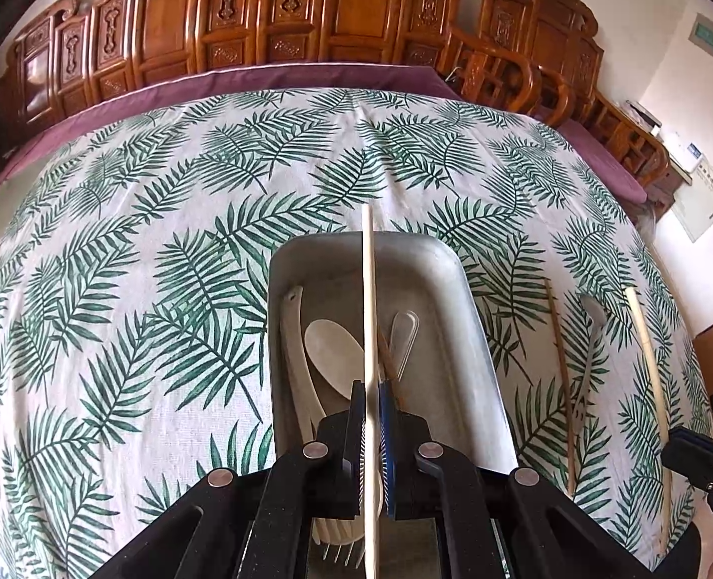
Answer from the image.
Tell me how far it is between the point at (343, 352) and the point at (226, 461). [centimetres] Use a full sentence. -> The distance separating the point at (343, 352) and the point at (226, 461) is roughly 10.4 centimetres.
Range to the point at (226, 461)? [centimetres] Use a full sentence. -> The estimated depth of the point at (226, 461) from the camera is 15.8 centimetres.
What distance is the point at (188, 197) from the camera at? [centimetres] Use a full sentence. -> The range from the camera to the point at (188, 197) is 27.3 centimetres.
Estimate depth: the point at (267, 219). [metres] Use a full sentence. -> The point at (267, 219) appears at a camera distance of 0.266 metres.
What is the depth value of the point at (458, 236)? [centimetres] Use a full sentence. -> In camera coordinates, the point at (458, 236) has a depth of 28.3 centimetres.
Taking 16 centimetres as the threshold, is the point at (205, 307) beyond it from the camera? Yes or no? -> yes
